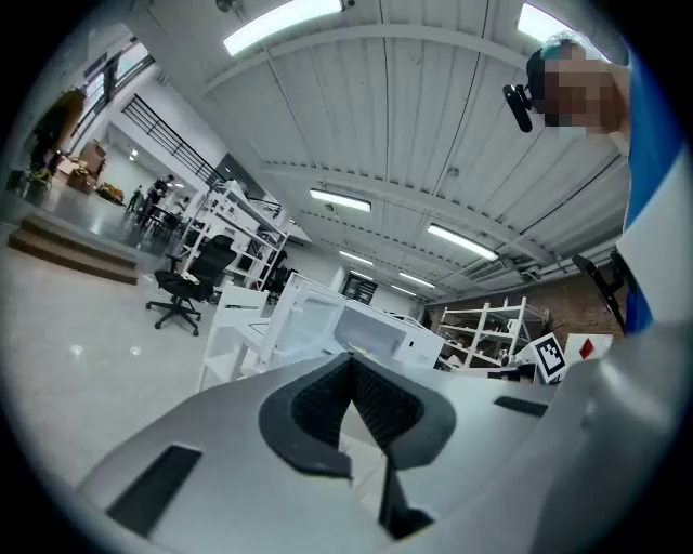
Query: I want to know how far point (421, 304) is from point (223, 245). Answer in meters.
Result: 5.03 m
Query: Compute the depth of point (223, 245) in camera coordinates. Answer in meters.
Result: 1.59 m
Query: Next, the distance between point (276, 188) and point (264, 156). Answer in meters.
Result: 0.90 m
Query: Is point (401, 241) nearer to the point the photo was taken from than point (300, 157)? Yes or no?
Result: no
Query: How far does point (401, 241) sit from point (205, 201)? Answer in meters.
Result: 4.18 m
